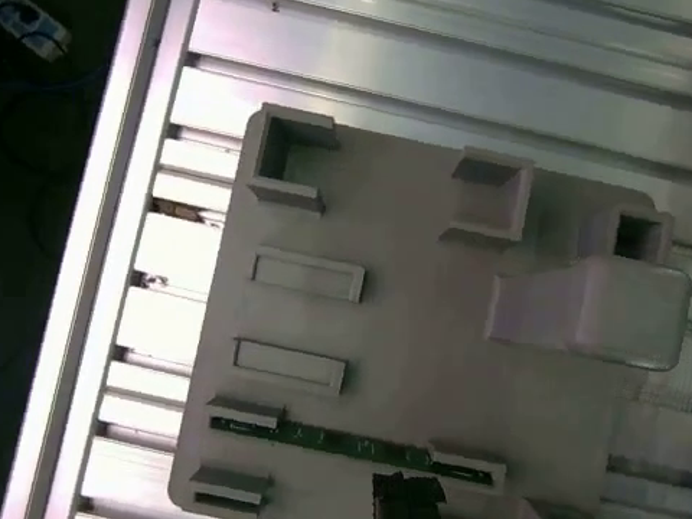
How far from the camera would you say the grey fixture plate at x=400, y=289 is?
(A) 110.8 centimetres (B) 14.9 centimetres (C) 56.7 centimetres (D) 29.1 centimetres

(D) 29.1 centimetres

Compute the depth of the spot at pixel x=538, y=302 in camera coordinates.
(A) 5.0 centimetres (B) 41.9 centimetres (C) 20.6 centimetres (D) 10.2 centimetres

(C) 20.6 centimetres

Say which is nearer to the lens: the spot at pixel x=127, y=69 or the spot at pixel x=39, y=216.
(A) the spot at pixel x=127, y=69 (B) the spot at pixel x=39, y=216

(A) the spot at pixel x=127, y=69

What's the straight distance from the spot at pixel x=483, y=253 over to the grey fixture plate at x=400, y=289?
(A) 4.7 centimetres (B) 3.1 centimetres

(A) 4.7 centimetres

